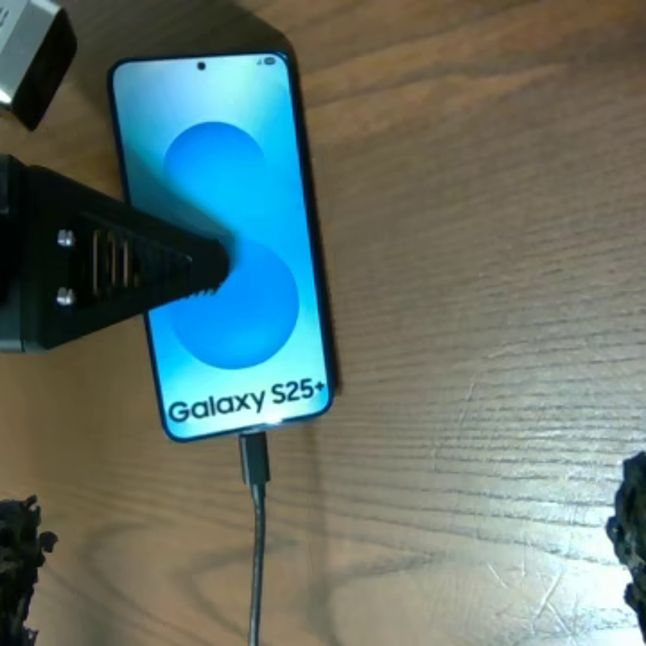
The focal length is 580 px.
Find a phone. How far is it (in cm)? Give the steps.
Position in the image: (209, 128)
Endpoints: (198, 56), (251, 428)
Size in pixels = √((251 - 198)² + (428 - 56)²) = 376 px
Actual size ≈ 15.8 cm
Depth = focal length × actual size / size in pixels = 580 × 15.8 / 376 = 24.4 cm
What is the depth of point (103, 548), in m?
0.414
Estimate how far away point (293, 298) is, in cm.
25.2
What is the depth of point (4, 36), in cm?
20.0
